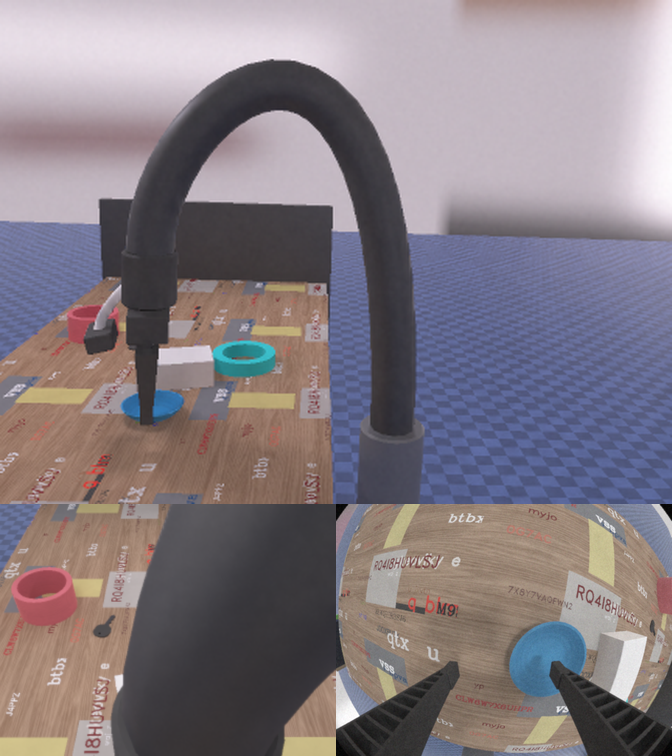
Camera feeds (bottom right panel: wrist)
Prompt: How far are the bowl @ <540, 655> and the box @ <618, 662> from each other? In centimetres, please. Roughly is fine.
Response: ~10 centimetres

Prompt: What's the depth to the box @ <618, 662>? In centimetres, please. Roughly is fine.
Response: I'd estimate 10 centimetres.

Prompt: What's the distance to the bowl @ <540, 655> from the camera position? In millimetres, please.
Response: I'd say 135 millimetres.

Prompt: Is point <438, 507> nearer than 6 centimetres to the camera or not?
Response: No

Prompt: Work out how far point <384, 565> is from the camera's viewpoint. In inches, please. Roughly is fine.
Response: Around 4 inches.

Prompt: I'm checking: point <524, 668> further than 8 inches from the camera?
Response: No

